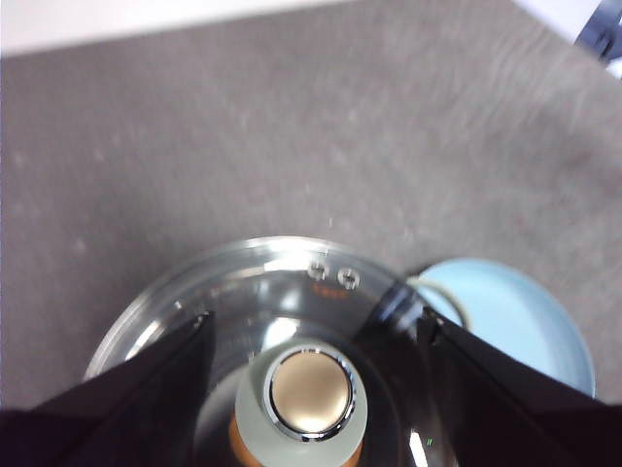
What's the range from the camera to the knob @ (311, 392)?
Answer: About 211mm
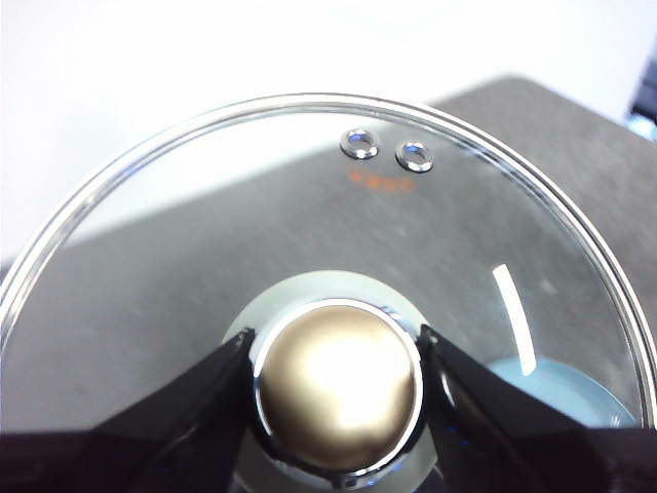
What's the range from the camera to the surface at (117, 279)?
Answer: About 715mm
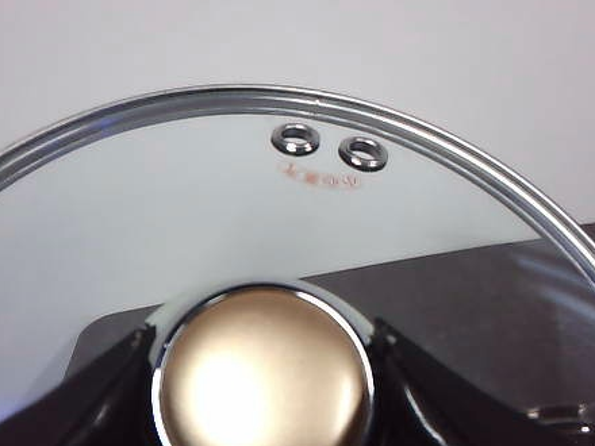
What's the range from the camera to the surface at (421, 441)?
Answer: About 97mm
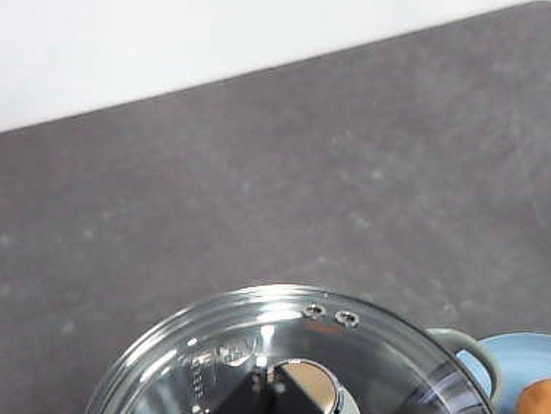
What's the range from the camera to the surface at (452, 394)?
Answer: About 404mm
